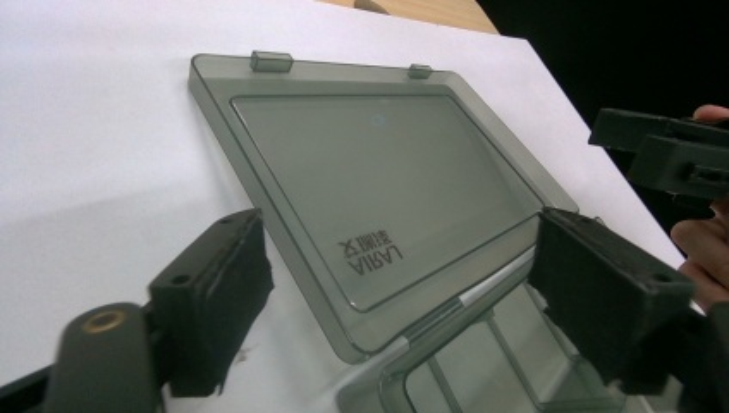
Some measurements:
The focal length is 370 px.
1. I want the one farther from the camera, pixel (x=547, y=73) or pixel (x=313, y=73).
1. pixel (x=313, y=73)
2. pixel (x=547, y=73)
2. pixel (x=547, y=73)
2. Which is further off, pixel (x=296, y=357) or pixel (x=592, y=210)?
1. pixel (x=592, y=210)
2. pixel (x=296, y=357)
1. pixel (x=592, y=210)
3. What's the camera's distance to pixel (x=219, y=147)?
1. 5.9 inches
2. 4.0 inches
1. 5.9 inches
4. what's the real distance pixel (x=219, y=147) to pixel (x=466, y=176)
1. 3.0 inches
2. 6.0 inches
2. 6.0 inches
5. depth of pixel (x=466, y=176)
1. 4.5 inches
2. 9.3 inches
2. 9.3 inches
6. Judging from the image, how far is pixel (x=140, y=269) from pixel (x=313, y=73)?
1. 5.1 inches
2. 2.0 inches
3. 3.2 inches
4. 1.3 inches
1. 5.1 inches
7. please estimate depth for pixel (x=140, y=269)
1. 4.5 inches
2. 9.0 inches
1. 4.5 inches
